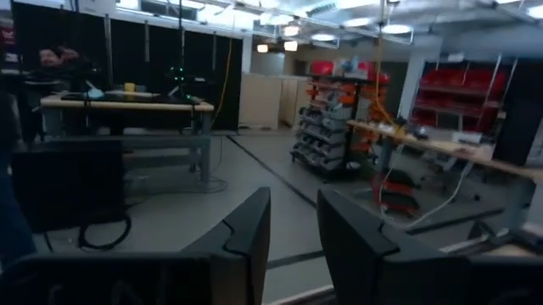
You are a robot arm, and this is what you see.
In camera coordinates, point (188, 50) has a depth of three hundred sixty-four centimetres.
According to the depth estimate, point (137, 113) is two hundred twenty-two centimetres from the camera.
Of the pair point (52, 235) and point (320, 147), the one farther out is point (320, 147).
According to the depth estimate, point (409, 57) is four hundred sixty-nine centimetres from the camera.
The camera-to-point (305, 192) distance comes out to two hundred seventy-eight centimetres.
